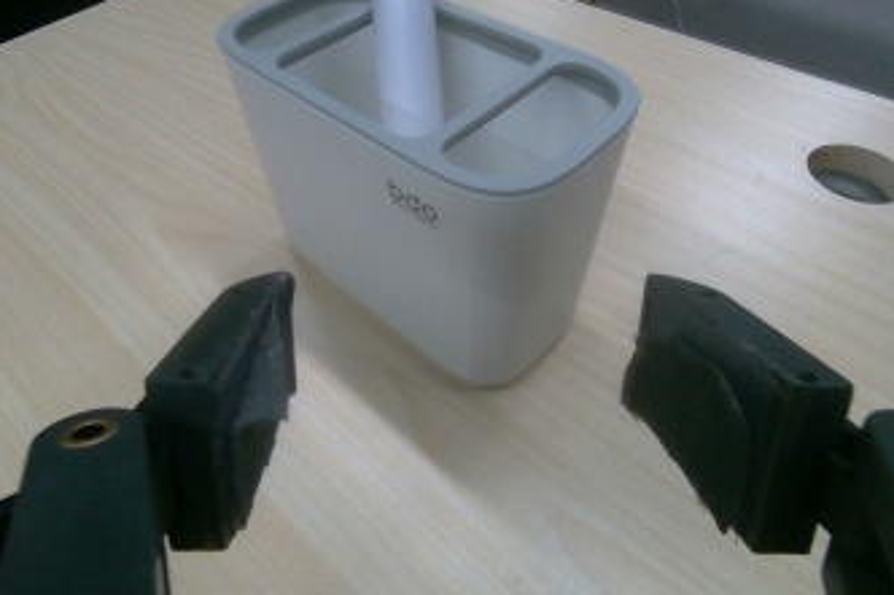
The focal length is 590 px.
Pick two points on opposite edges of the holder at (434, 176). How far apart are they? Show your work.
True size ≈ 15.5 cm
Edges: (222, 32), (588, 254)
Size in the image = √((588 - 222)² + (254 - 32)²) = 428 px
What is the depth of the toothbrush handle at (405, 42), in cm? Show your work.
True size ≈ 2.3 cm
Edges: (375, 45), (436, 40)
Size in the image = √((436 - 375)² + (45 - 40)²) = 61 px
Distance = focal length × true size / size in the image = 590 × 2.3 / 61 = 22.2 cm
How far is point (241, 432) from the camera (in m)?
0.073
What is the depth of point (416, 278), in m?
0.208
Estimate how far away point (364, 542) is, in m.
0.207
